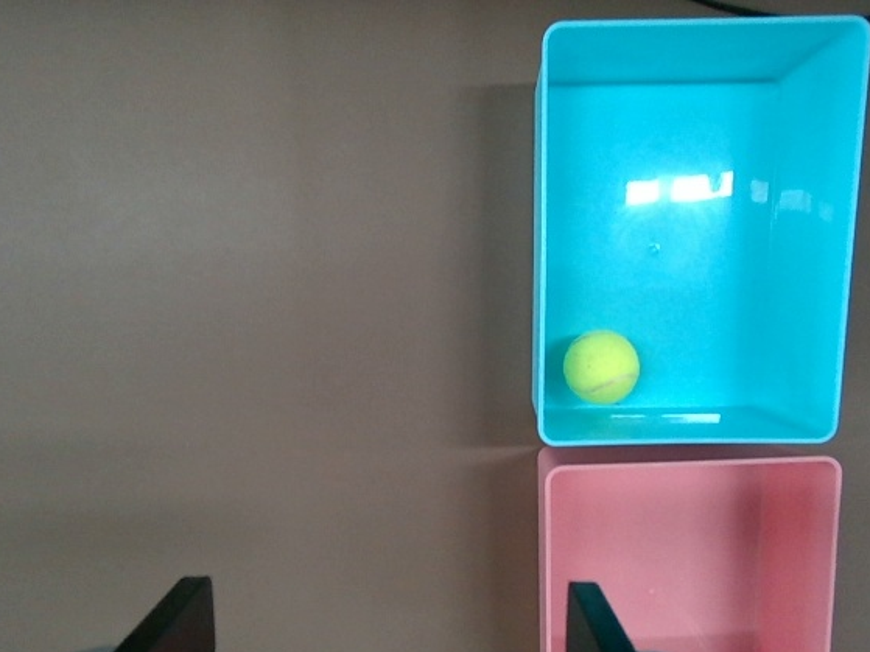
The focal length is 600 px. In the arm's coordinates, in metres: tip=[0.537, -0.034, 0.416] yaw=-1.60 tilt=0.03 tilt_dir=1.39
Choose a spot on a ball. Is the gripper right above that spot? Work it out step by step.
Ball: pixel (603, 358)
Going straight down, the gripper lands at: (431, 389)
Gap right in the image ≈ 0.149 m
Gap up in the image ≈ 0.033 m
Image right, in the arm's axes = (cos(yaw), sin(yaw)) = (cos(-1.60), sin(-1.60)) = (-0.029, -1.000)
Image up, in the arm's axes = (-sin(yaw), cos(yaw)) = (1.000, -0.029)
Move = gap right × image right + gap up × image up = 0.149 × (-0.029, -1.000) + 0.033 × (1.000, -0.029) = (0.029, -0.150) m
New position = tip + move = (0.537, -0.034) + (0.029, -0.150) = (0.566, -0.184) m
Distance to move = √(0.029² + (-0.150)²) = 0.153 m
Lined up (within 0.02 m)? 0.153 ≥ 0.02, so no
